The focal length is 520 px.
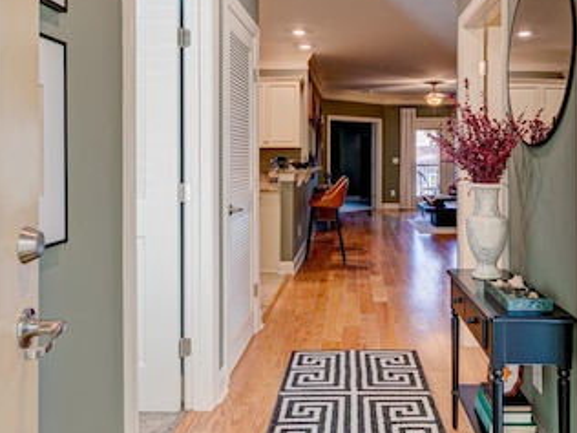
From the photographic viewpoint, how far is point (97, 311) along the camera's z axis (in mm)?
1449

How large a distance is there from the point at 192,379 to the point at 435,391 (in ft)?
3.89

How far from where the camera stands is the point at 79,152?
1.33 m

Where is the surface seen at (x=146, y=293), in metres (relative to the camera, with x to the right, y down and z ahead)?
(-0.63, 0.33, 2.49)

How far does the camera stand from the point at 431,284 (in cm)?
493

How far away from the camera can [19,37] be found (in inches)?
30.6

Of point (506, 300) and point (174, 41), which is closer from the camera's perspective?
point (506, 300)

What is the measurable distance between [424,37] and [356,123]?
5886 mm

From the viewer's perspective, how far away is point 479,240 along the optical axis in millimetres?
1983

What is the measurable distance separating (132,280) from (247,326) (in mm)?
1803

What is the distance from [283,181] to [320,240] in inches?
96.6

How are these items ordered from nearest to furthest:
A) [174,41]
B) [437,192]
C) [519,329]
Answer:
[519,329] < [174,41] < [437,192]

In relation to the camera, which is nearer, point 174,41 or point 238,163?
point 174,41

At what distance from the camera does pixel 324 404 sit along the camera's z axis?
2570mm

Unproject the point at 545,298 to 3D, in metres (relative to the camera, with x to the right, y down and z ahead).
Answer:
(0.85, 0.27, 1.67)

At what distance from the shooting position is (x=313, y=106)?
304 inches

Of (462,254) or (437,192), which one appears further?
(437,192)

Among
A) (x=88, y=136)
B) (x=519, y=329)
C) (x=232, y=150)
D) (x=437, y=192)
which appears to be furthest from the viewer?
(x=437, y=192)

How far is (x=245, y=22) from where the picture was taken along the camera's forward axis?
303 centimetres

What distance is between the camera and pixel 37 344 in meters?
0.84

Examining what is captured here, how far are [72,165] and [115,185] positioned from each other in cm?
24

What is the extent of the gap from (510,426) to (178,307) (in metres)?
1.47

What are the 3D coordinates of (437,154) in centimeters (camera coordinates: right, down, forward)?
(343, -144, 1151)
